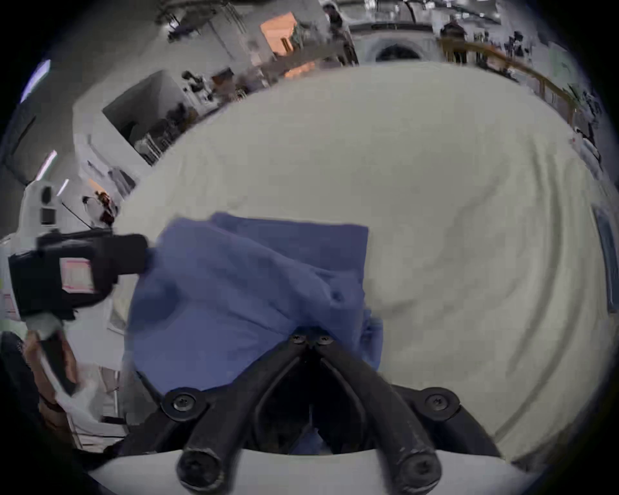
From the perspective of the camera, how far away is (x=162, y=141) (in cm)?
301.2

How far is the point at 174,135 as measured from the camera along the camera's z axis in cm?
333.3

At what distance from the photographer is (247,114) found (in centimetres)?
46.0

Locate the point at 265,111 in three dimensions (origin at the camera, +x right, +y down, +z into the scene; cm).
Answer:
(-12.2, -37.7, 40.9)

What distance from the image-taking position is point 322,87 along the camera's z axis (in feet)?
1.328

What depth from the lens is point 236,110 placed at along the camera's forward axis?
1.927 ft

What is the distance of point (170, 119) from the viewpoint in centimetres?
286.6

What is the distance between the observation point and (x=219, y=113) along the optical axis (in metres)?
0.709

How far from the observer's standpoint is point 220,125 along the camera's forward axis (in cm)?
52.1

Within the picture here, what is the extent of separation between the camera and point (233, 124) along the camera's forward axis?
448 millimetres

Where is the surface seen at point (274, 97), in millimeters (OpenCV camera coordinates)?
(-123, -526, 495)
